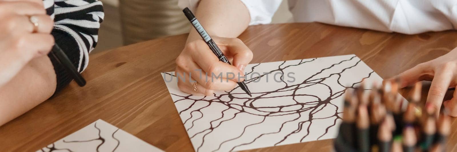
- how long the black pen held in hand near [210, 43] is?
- Lengthwise, the black pen held in hand near [210, 43] comes in at around 5 in.
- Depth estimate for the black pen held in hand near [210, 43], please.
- The black pen held in hand near [210, 43] lies at roughly 28 in from the camera.
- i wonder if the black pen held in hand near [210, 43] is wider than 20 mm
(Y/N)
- N
